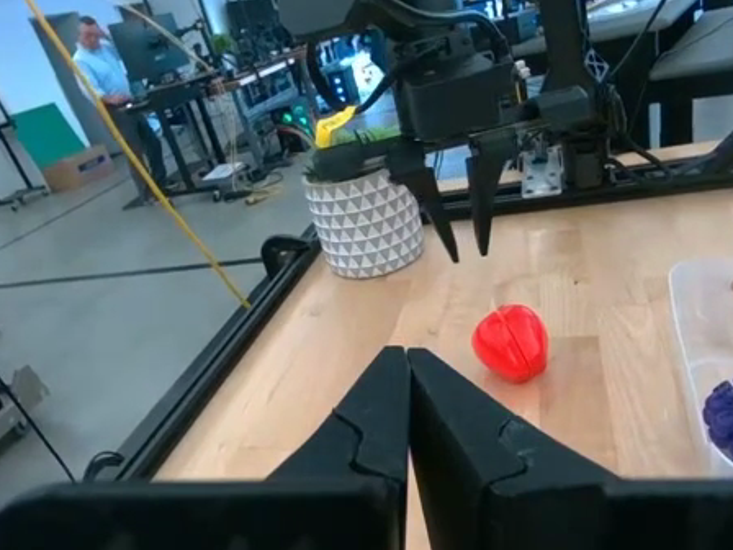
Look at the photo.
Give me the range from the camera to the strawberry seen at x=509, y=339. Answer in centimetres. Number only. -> 40.7
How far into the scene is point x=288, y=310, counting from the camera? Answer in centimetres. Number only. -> 62.0
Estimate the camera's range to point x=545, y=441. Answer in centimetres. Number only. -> 6.7
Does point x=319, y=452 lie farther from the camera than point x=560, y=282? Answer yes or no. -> no
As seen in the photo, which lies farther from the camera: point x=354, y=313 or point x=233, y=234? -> point x=233, y=234
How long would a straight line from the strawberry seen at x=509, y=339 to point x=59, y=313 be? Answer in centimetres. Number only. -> 326.8
